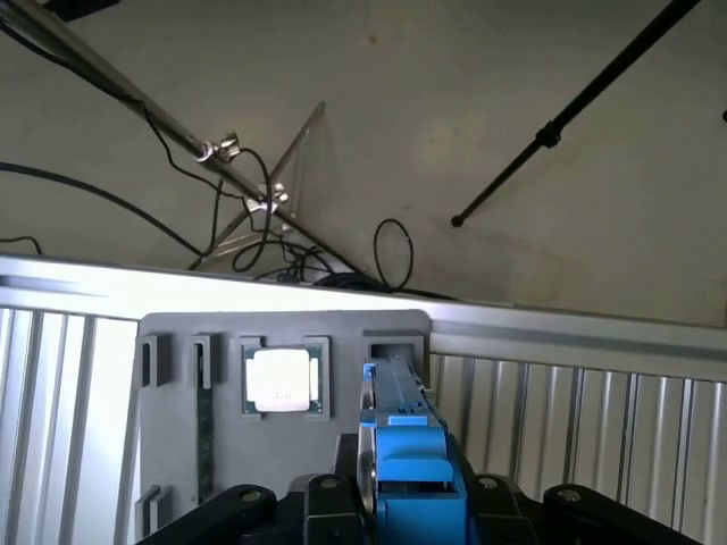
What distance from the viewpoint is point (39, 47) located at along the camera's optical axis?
0.263 metres

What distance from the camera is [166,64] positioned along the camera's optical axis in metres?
1.183

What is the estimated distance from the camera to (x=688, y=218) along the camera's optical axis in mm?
1168

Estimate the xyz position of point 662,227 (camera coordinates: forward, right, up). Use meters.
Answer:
(1.167, 0.791, 0.132)

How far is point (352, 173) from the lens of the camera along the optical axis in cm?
116.9

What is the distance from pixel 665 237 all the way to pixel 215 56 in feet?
4.218

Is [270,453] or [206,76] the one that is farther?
[206,76]

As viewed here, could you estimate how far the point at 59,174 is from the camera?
1.181 meters

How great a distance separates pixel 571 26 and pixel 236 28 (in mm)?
903

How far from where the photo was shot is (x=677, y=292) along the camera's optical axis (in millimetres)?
1161

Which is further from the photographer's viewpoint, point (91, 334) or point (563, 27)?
point (563, 27)

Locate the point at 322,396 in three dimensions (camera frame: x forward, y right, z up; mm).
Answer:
(307, -28, -82)

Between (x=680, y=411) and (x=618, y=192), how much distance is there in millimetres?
1011

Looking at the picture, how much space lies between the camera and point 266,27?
3.891ft

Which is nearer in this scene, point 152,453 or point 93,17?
point 152,453

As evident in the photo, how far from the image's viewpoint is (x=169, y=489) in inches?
12.26

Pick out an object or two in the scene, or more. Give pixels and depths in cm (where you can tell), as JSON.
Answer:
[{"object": "memory stick", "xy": [206, 430], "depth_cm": 31.0}, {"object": "grey tray", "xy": [169, 453], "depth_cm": 31.5}, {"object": "disk", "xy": [406, 426]}, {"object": "square silver CPU chip", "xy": [280, 379], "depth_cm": 30.3}]

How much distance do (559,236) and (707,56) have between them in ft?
2.091
